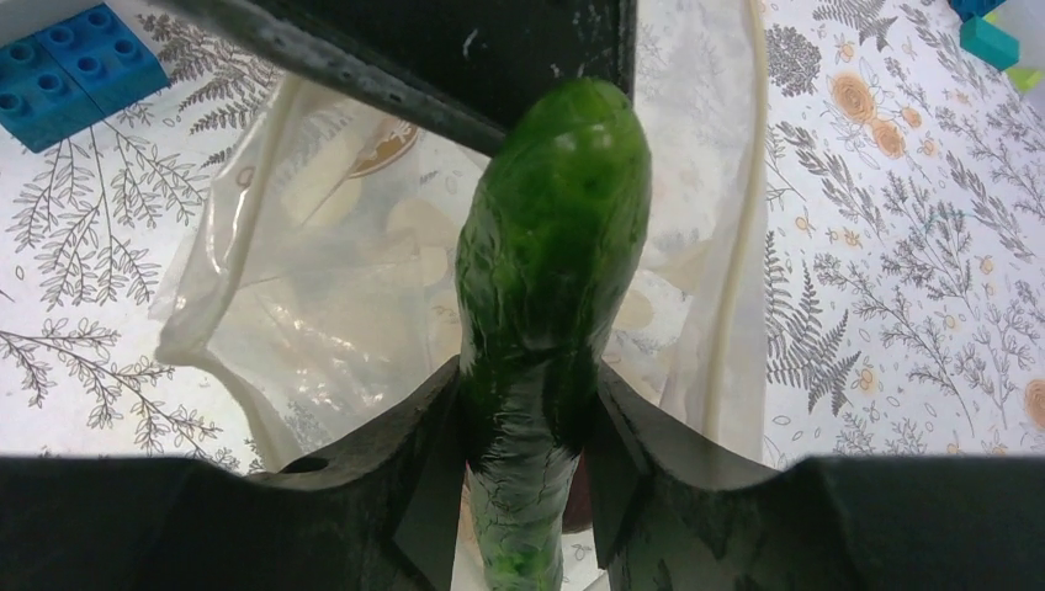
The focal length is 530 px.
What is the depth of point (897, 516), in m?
0.031
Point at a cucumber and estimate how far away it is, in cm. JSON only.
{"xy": [553, 233], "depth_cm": 7.6}
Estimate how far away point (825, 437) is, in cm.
31.6
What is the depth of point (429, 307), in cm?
26.5
